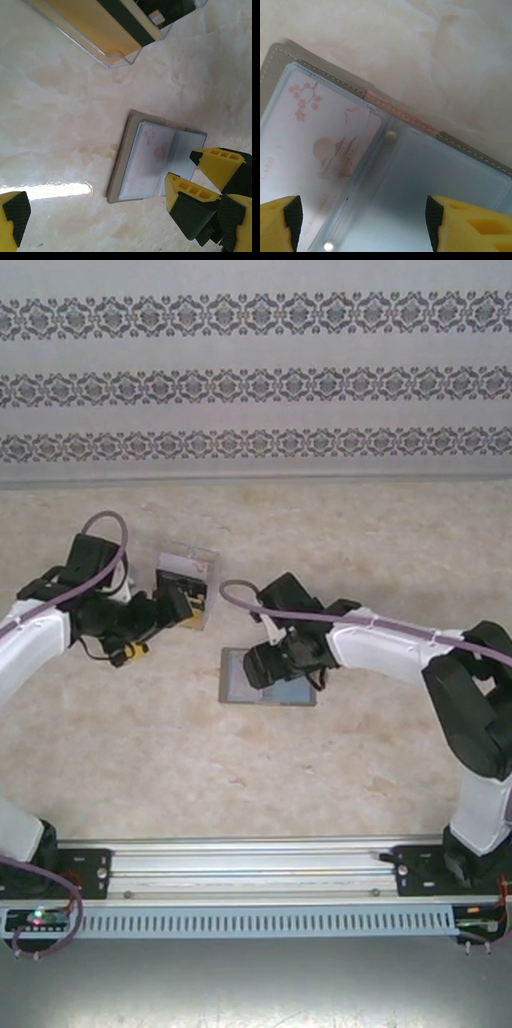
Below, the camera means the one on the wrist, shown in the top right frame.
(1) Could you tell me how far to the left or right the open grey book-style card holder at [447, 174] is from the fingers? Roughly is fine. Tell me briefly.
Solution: 40 mm to the right, more or less.
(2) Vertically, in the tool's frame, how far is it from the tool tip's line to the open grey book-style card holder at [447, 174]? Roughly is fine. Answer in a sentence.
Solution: Moving 9 mm up aligns it.
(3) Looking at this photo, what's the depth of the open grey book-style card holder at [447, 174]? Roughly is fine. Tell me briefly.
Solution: 100 mm.
